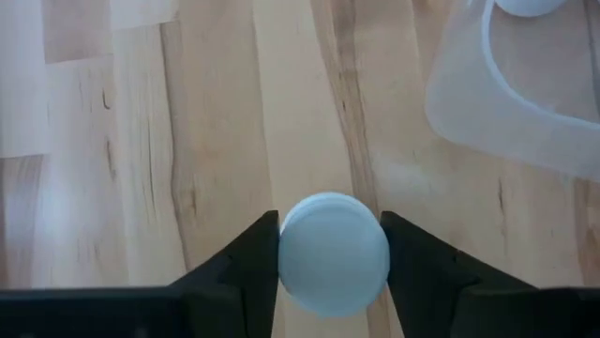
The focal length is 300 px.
Camera-to-white pill bottle near column 333, row 253 range?

8.2 cm

delta depth the spot at column 495, row 190 vs the spot at column 368, row 293?

6.9 cm

the depth at the spot at column 228, row 179?

16.7 cm

